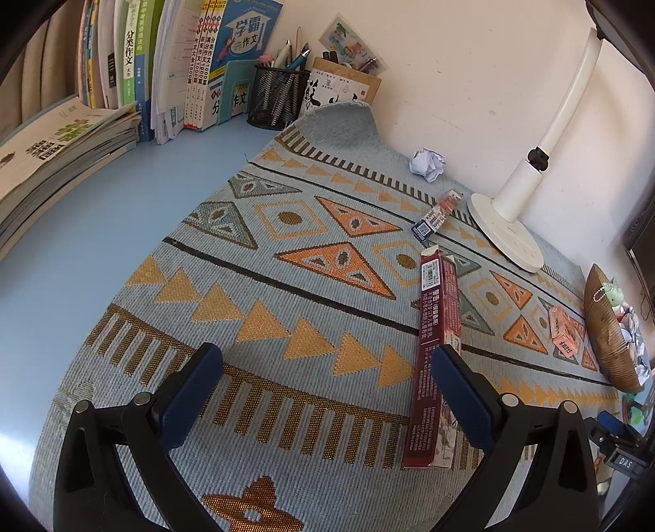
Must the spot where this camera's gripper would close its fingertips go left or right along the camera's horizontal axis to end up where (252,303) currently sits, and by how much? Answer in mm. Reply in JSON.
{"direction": "left", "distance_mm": 41}

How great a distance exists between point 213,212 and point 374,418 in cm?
17.6

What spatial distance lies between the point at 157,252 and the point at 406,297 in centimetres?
17.4

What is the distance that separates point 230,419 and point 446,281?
16.4cm

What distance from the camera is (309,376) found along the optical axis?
0.120 m

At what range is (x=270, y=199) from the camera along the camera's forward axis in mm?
204

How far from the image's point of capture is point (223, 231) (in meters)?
0.167

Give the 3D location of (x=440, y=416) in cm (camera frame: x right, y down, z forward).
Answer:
(5.7, 7.1, 10.0)

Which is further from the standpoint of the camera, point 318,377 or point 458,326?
point 458,326

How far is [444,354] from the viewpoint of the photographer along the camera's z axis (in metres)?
0.094

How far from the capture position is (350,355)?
133mm

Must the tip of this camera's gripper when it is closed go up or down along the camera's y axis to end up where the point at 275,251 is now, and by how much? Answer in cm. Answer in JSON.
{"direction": "up", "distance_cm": 4.9}

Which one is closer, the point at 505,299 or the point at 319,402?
the point at 319,402

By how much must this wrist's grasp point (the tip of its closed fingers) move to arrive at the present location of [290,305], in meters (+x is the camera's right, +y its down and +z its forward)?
(-0.019, -0.016, 0.013)

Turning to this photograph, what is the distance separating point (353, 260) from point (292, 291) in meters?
0.055

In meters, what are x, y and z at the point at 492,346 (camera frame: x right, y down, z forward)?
(0.136, 0.059, 0.164)

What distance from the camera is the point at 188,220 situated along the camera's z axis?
0.535ft

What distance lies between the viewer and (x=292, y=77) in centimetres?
26.6

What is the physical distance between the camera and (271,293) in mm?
146

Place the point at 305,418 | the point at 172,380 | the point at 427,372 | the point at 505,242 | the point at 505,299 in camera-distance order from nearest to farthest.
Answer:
1. the point at 172,380
2. the point at 305,418
3. the point at 427,372
4. the point at 505,299
5. the point at 505,242

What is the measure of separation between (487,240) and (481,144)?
17.8 centimetres

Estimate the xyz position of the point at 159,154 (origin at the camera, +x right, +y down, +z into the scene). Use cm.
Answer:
(-18.6, -13.5, 21.6)

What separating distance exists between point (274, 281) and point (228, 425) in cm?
8.8

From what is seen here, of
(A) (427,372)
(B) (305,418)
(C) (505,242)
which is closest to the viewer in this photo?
(B) (305,418)

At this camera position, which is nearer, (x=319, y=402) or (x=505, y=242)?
(x=319, y=402)

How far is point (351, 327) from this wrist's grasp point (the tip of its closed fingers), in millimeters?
22

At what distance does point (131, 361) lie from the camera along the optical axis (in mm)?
93
